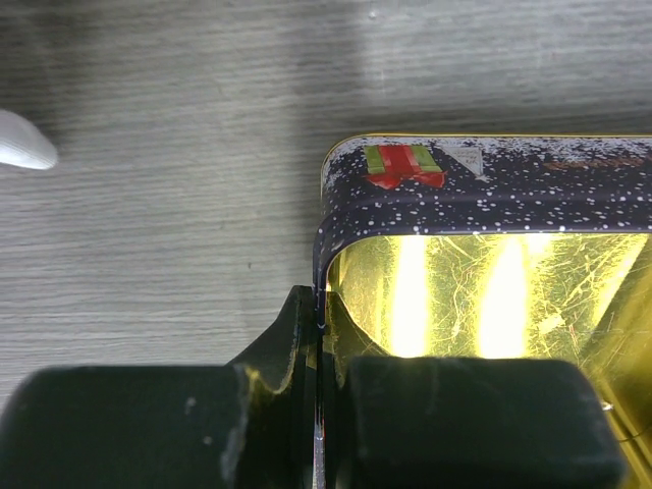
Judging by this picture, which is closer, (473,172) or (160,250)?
(473,172)

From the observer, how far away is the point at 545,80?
0.127 metres

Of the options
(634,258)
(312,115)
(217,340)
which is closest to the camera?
(312,115)

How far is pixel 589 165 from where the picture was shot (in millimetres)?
111

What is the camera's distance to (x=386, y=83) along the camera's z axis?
12.7cm

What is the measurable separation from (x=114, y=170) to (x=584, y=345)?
213 millimetres

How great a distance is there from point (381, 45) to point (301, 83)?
0.027m

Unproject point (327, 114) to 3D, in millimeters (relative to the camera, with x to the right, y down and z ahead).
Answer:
(0, -44, 132)

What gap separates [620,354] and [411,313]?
0.105m

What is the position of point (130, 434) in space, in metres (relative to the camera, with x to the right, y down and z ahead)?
(-0.015, 0.014, 0.030)

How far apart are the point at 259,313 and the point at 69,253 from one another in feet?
0.263

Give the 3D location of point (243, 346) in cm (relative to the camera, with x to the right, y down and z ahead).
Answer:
(-3.9, 4.7, 18.8)

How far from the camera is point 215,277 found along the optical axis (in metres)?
0.167

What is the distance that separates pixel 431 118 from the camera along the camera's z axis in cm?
13.3

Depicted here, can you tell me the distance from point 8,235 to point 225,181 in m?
0.090

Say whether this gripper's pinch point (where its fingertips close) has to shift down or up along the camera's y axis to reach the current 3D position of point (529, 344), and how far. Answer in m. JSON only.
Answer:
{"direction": "down", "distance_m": 0.027}

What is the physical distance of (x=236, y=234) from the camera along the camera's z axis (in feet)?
0.511

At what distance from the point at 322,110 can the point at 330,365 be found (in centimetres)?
8.7

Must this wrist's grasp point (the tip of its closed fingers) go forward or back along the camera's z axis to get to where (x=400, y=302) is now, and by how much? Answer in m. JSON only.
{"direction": "forward", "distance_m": 0.020}

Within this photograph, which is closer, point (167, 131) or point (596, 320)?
point (167, 131)

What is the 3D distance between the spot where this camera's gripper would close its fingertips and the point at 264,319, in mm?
42

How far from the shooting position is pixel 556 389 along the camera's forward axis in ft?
0.107

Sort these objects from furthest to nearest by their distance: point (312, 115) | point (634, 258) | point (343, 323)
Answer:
1. point (634, 258)
2. point (312, 115)
3. point (343, 323)

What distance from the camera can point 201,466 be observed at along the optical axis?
29 millimetres

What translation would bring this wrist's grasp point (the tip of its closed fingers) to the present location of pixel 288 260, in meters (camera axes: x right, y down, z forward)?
(-0.012, -0.013, 0.013)

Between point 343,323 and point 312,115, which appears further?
point 312,115

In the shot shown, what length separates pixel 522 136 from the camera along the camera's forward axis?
0.130 meters
